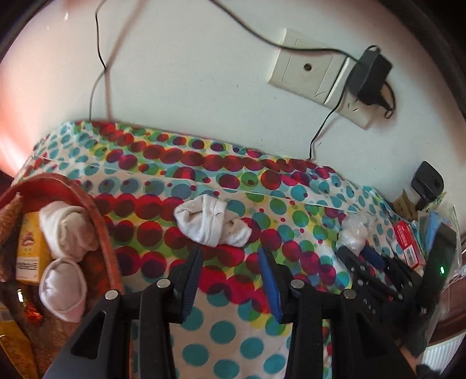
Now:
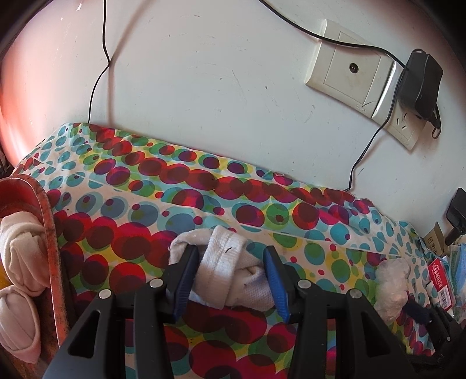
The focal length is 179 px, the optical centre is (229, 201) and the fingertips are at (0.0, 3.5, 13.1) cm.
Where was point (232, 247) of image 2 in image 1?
[219, 212]
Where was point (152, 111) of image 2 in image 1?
[147, 107]
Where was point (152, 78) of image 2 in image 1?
[145, 81]
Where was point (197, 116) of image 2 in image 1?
[184, 109]
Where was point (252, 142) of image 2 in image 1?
[228, 126]
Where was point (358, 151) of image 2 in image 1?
[315, 129]
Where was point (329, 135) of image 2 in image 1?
[288, 118]
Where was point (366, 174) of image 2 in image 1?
[324, 147]
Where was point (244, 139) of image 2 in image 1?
[222, 125]
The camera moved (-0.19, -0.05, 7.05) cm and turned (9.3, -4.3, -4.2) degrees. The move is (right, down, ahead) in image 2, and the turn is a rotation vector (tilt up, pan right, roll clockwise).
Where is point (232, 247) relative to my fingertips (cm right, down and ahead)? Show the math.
In image 1: (219, 212)
Lens distortion: small
With the camera's turn undone = (219, 212) rotated by (-9.3, 4.3, 4.2) degrees = (231, 241)
Parallax in y = 241 - 247 = -6 px, too small to triangulate
Depth ~ 11.2 cm
Right of the camera = (x - centre x) * depth / focal length = (232 - 229) * 11.2 / 179 = 0.2 cm
Down from the camera = (y - centre y) * depth / focal length = (247 - 201) * 11.2 / 179 = 2.9 cm
From the fingertips = (right, down, depth) - fingertips = (0.2, 2.9, 11.2) - (0.0, 3.5, 13.1) = (0.2, -0.6, -1.9) cm
Would closing now pinch that exact spot? maybe
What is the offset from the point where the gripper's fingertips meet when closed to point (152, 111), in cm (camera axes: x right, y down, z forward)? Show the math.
In image 1: (147, 107)
Lens distortion: too large to triangulate
Depth ~ 20.1 cm
Right of the camera ~ -10.3 cm
Down from the camera ~ -12.1 cm
From the fingertips = (right, down, depth) - fingertips = (-10.3, -12.1, 20.1) - (0.0, 3.5, 13.1) = (-10.3, -15.6, 7.0) cm
Would closing now pinch that exact spot? no
